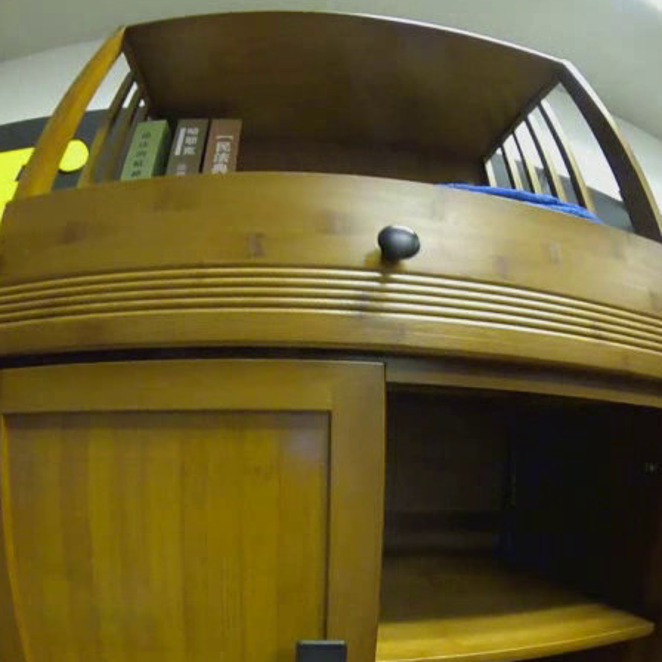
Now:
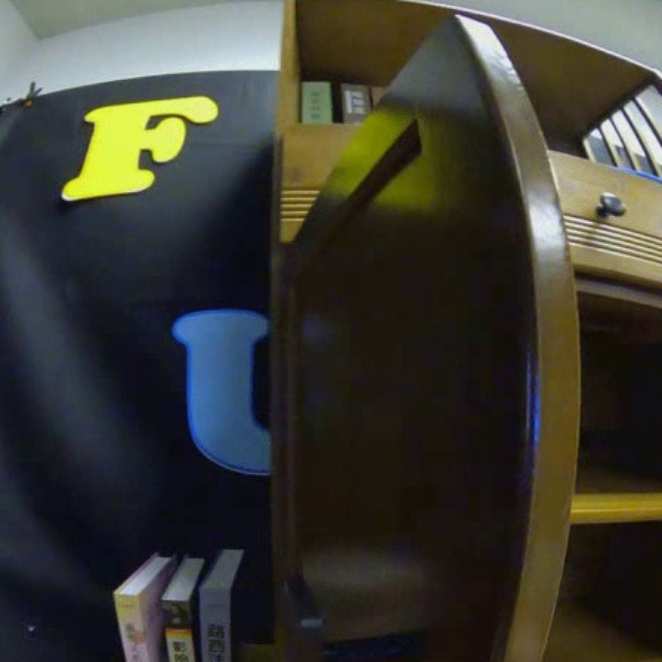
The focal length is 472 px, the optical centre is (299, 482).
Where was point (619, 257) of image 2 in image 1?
[411, 321]
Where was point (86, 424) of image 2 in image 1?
out of view
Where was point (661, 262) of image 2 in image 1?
[489, 319]
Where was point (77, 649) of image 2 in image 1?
out of view
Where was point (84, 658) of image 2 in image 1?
out of view
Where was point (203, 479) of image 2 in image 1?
hidden
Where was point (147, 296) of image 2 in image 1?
out of view
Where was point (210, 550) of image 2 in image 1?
hidden
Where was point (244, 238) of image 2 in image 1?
hidden
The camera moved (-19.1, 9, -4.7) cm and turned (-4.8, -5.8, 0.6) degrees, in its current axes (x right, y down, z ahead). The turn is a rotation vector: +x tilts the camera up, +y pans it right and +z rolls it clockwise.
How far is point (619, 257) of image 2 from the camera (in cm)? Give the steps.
Same point in image 1: (411, 321)
Lens distortion: too large to triangulate
Estimated depth: about 30.7 cm
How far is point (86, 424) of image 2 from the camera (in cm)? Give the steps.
Same point in image 1: out of view, so can't triangulate
Estimated depth: about 78.0 cm
